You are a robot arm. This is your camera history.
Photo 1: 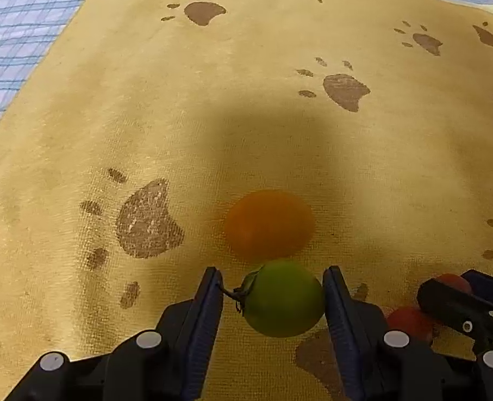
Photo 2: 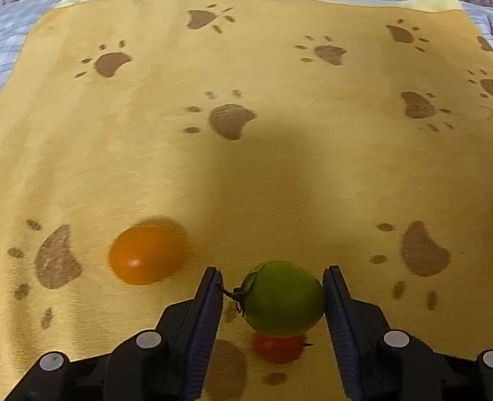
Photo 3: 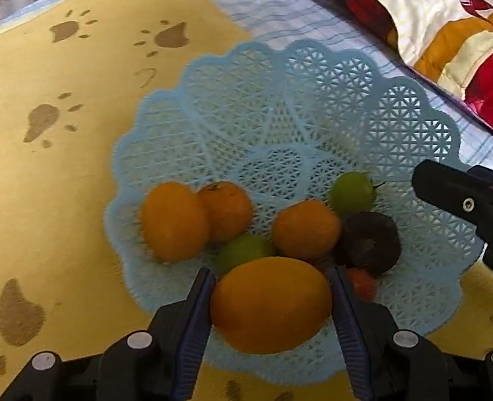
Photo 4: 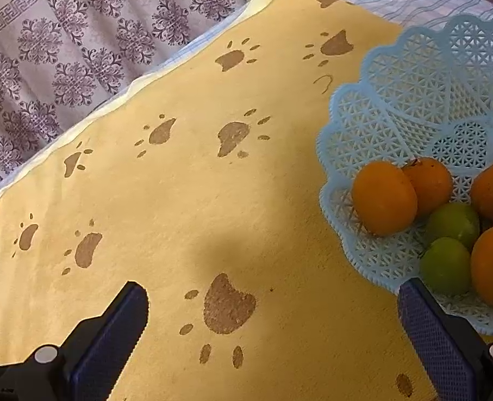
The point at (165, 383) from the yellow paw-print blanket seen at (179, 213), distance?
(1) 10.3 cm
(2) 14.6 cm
(2) 14.6 cm
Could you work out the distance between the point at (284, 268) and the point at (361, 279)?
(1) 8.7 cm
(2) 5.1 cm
(2) 5.1 cm
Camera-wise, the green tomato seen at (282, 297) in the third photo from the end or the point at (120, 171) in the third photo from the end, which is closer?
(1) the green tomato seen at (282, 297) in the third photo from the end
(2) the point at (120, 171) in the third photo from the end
(1) the green tomato seen at (282, 297) in the third photo from the end
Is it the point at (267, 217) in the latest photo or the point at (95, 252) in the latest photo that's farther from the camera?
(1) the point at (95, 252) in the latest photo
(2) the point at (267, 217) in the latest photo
(1) the point at (95, 252) in the latest photo
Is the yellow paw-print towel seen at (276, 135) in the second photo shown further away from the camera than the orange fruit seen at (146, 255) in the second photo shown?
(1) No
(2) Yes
(2) Yes
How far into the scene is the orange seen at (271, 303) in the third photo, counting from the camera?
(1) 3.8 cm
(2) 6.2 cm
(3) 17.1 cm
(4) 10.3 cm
(4) 10.3 cm
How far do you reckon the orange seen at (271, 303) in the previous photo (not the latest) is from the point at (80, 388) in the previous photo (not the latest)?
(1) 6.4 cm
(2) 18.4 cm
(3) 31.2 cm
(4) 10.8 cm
(1) 6.4 cm
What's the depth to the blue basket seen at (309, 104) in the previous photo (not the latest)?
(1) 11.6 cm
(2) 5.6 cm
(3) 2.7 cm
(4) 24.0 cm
(4) 24.0 cm
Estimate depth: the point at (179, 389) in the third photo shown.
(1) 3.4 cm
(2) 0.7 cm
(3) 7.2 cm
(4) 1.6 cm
(3) 7.2 cm
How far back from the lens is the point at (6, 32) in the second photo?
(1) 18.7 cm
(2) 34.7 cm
(2) 34.7 cm
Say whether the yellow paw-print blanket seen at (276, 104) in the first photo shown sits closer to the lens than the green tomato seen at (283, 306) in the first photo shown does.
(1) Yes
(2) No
(2) No
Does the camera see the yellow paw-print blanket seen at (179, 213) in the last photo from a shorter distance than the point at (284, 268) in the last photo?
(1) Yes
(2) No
(2) No
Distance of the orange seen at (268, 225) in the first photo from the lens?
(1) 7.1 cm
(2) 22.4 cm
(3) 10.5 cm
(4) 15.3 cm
(4) 15.3 cm
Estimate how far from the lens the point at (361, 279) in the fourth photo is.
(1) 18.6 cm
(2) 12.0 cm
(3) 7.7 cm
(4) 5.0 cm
(1) 18.6 cm
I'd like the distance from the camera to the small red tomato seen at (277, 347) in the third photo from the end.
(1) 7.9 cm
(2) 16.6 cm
(2) 16.6 cm
